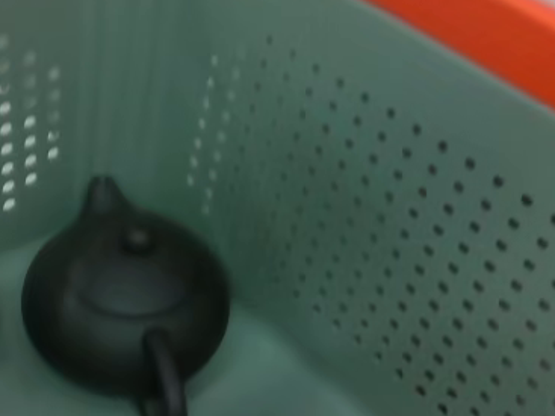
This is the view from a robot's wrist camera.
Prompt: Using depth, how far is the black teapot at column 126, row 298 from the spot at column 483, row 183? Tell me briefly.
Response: Close to 13.8 cm.

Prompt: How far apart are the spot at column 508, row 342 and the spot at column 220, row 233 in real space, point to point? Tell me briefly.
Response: Estimated: 13.2 cm.

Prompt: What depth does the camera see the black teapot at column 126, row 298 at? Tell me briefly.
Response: Around 34.4 cm.

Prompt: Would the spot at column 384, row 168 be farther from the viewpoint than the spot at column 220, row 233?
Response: No.

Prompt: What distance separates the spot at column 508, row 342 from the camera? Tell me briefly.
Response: About 31.5 cm from the camera.

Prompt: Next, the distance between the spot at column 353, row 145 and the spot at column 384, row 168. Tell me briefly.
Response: Straight line: 1.4 cm.

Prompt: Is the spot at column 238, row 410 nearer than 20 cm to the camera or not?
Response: No.

